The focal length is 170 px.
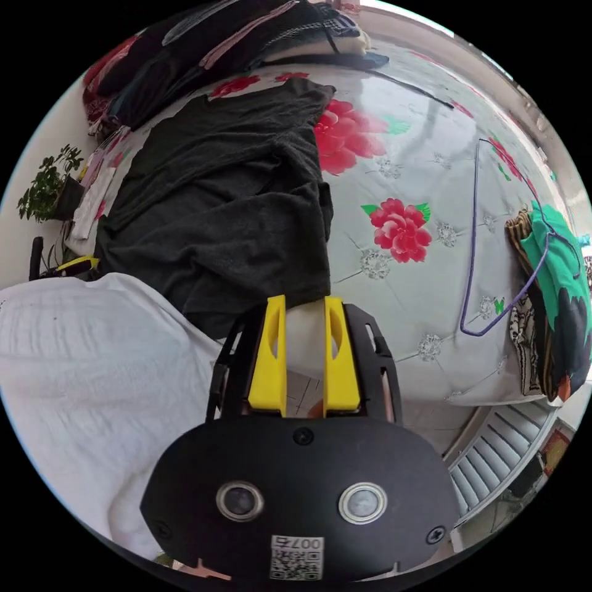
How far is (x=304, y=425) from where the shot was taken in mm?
46

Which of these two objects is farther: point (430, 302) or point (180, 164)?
point (180, 164)

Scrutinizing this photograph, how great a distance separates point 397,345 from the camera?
0.159 metres

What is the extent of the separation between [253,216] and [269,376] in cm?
16.0

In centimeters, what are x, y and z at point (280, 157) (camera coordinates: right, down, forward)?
(-1.9, -17.1, 16.2)

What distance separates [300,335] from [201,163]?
0.288m

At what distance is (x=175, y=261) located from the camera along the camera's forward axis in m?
0.179

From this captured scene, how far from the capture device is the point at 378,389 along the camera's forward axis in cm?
6.1

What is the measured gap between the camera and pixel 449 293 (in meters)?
0.151

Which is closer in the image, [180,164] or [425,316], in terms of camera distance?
[425,316]

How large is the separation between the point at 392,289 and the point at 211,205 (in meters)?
0.235

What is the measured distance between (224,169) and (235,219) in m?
0.094

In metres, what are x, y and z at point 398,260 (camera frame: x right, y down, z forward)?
(0.106, -0.043, 0.159)

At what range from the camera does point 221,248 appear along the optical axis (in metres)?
0.167

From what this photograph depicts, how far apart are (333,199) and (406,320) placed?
15.1 centimetres

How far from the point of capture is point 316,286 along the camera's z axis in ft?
0.529

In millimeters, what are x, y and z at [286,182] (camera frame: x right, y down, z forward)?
(-12, -136, 169)

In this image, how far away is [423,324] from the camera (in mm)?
155

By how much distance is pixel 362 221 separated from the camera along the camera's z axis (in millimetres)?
164

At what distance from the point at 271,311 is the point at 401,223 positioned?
168 millimetres
